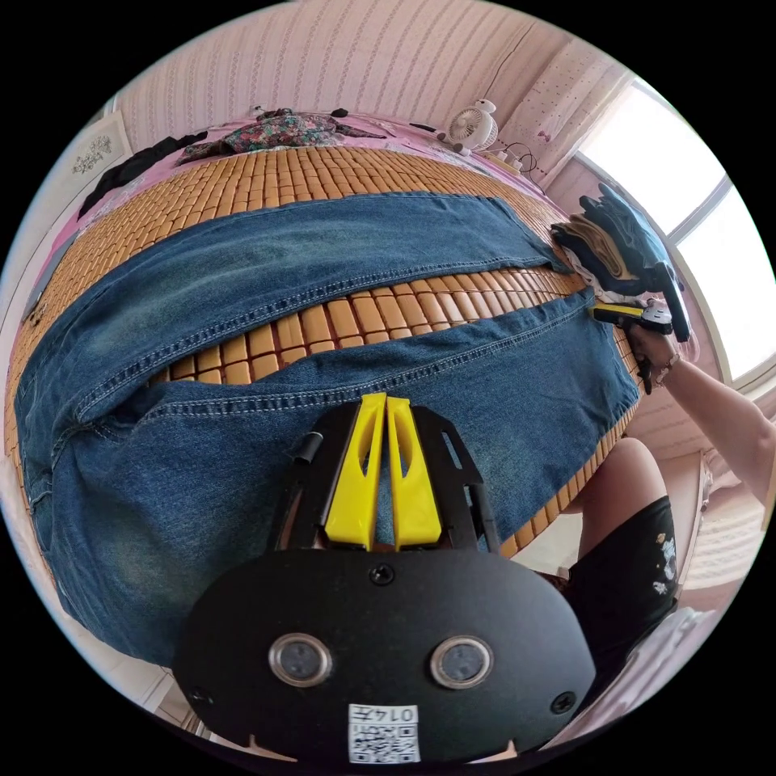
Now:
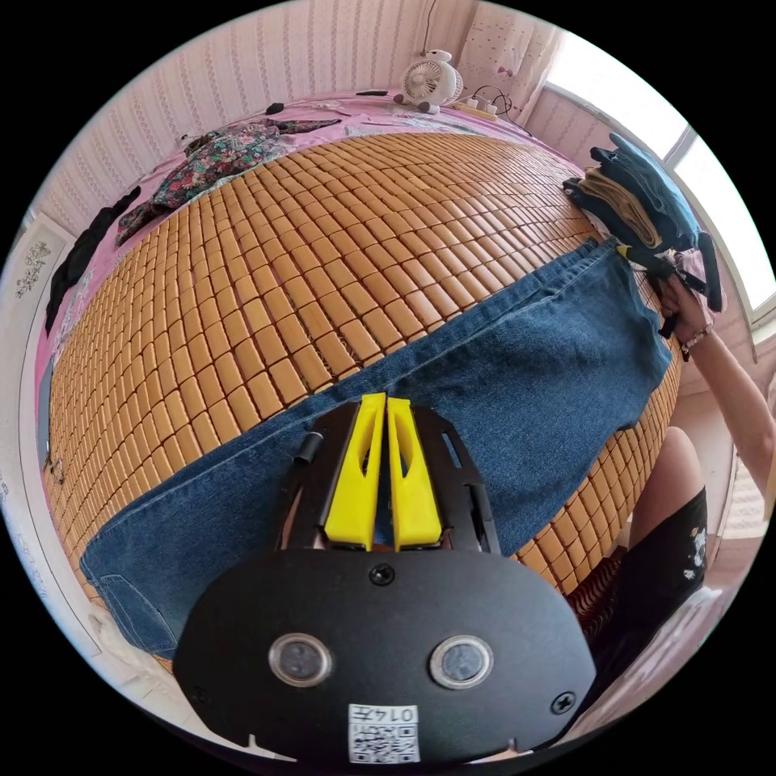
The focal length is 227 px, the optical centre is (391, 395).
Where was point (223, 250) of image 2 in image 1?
[265, 182]
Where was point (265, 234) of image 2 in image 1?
[299, 181]
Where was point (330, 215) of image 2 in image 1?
[348, 184]
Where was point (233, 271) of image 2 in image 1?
[267, 193]
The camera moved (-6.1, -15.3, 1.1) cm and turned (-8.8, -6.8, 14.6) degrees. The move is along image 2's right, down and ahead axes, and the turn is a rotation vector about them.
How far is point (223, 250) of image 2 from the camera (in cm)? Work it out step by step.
In image 1: (265, 182)
Lens distortion: too large to triangulate
Depth by eye ≈ 21.7 cm
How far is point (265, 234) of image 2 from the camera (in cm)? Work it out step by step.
In image 1: (299, 181)
Lens distortion: too large to triangulate
Depth by eye ≈ 22.7 cm
